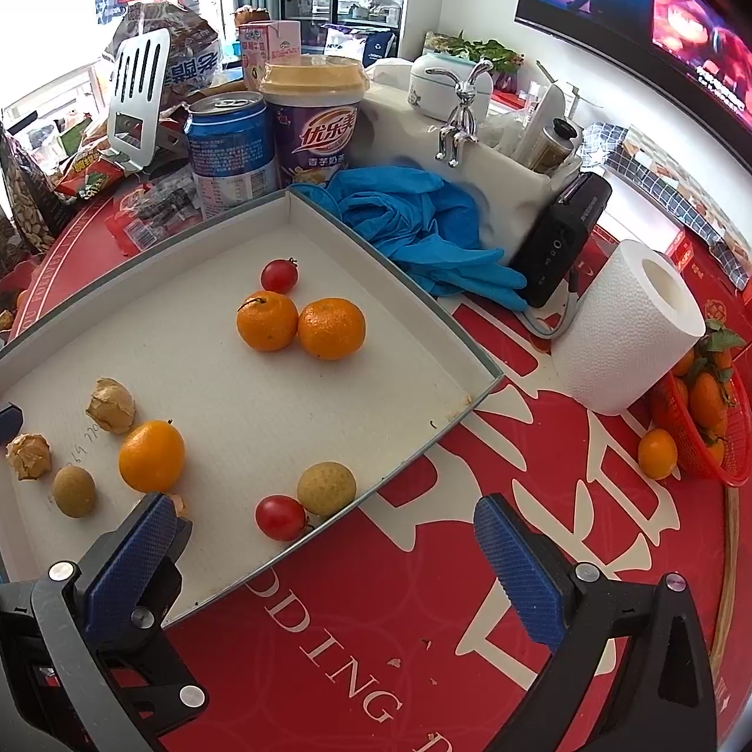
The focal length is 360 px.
width of the cherry tomato in scene	2.4 centimetres
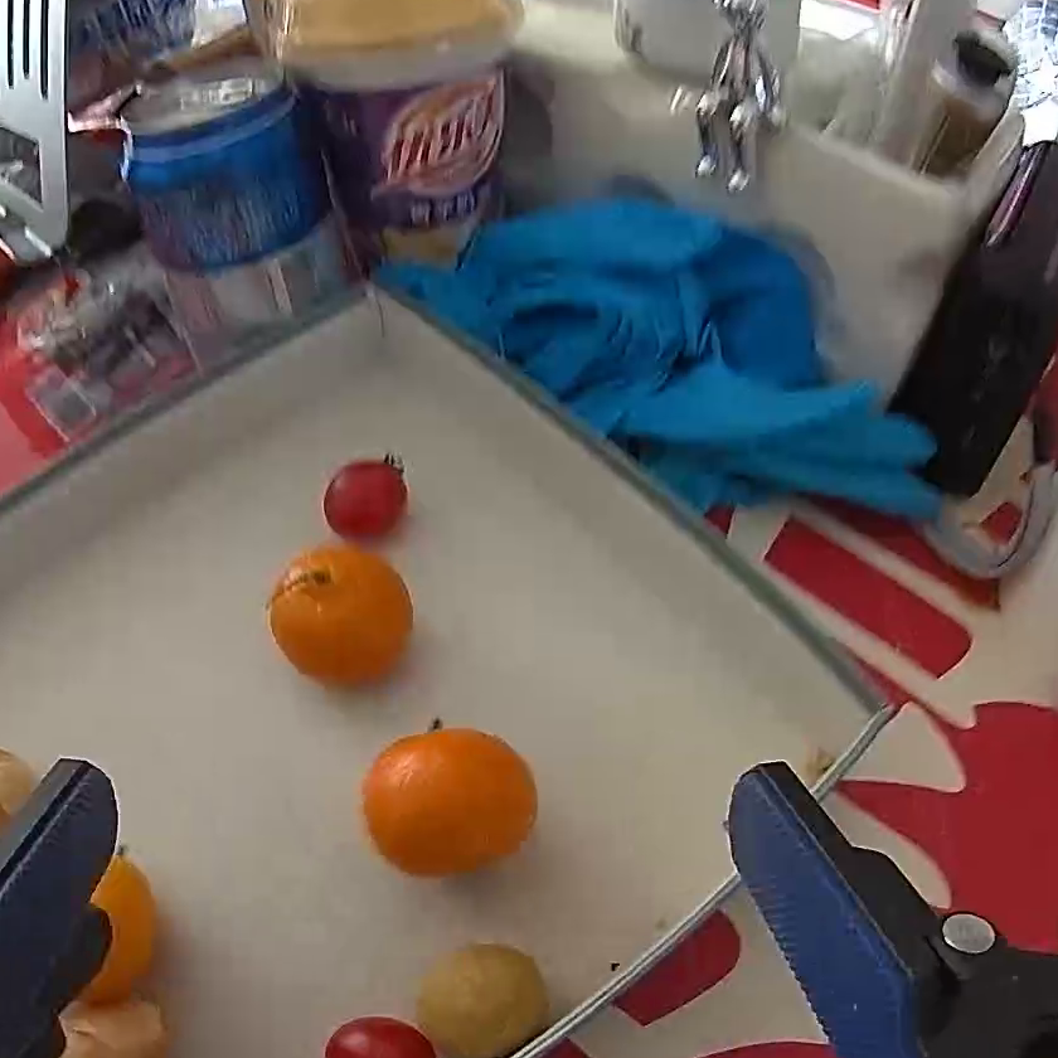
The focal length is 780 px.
width of the orange in scene	3.6 centimetres
